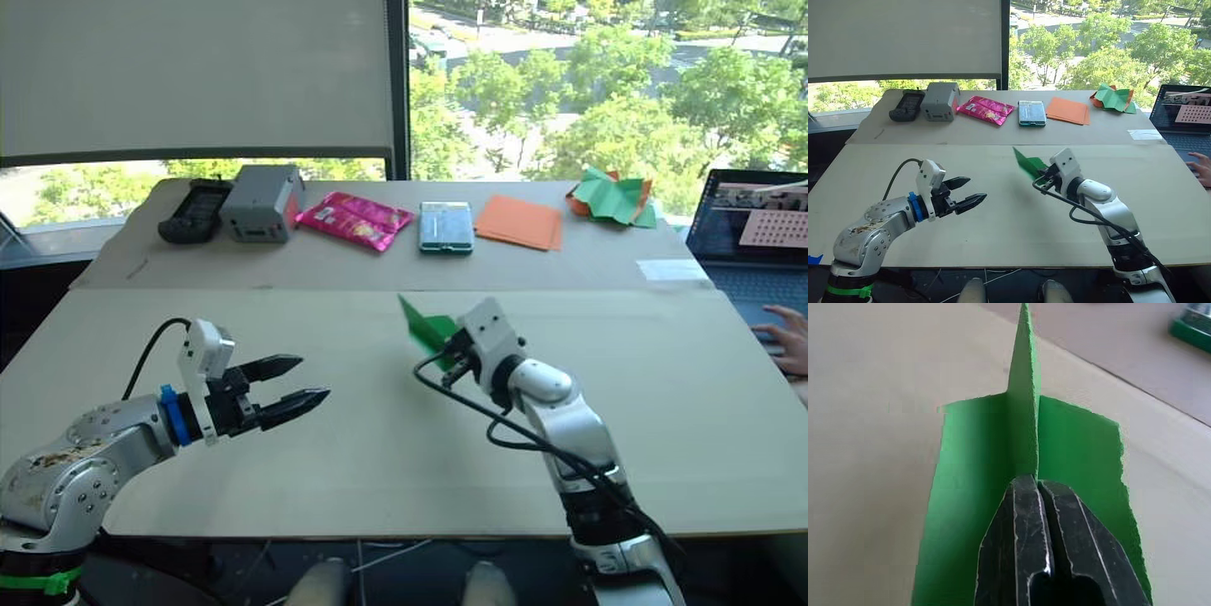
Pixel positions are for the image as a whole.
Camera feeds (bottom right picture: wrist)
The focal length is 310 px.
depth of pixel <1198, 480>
17.4 cm
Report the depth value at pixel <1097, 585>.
5.6 cm
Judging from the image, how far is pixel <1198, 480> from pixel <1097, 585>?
15.0 cm
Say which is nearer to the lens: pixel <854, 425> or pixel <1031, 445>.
Pixel <1031, 445>
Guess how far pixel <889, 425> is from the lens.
18.8 cm
